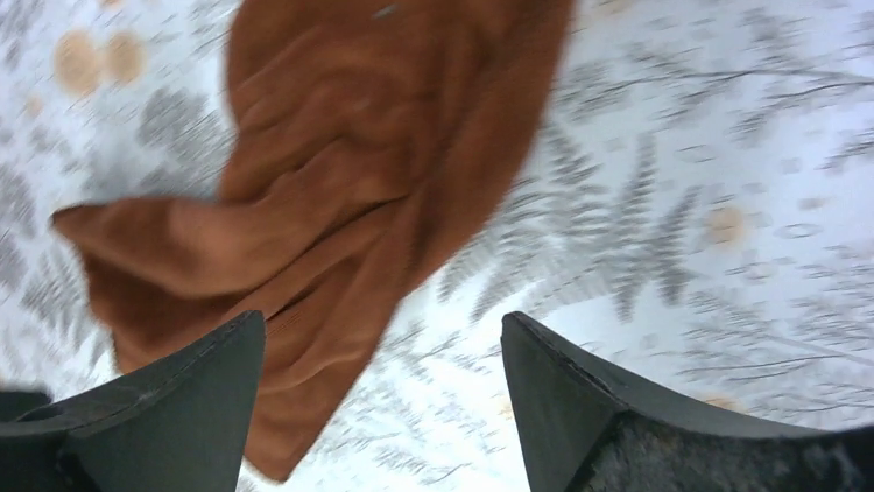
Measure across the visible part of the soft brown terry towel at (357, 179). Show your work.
Real size: about 13.9 cm
Edge pixels: (227, 78), (452, 252)
Apparent size = sqrt((452 - 227)^2 + (252 - 78)^2) = 284 px
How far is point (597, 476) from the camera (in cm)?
8.0
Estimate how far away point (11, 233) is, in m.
0.370
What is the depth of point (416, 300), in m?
0.252
